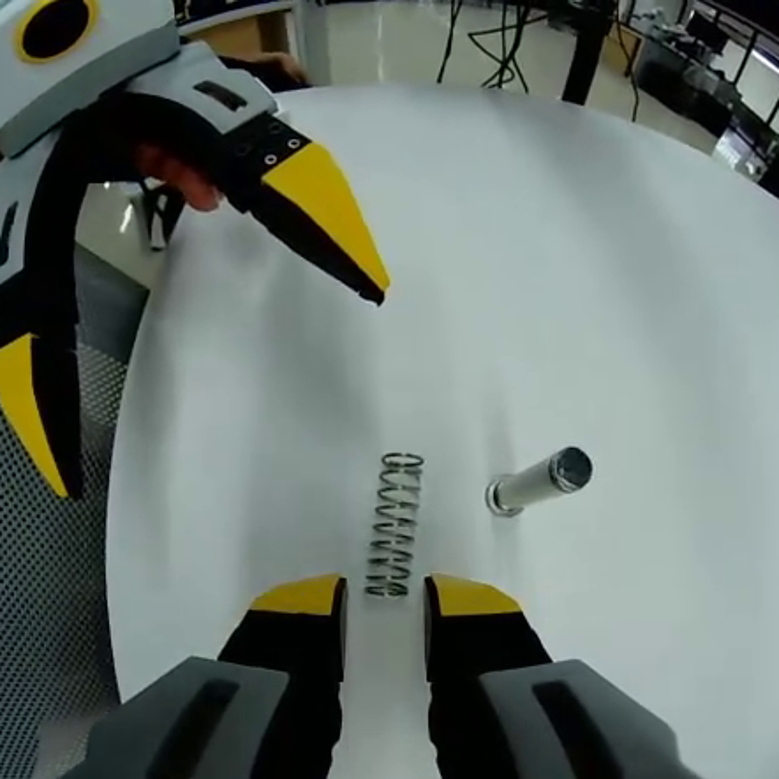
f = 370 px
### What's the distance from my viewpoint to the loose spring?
around 13.4 centimeters

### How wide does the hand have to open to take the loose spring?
around 1.6 centimeters

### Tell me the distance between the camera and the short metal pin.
around 8.8 centimeters

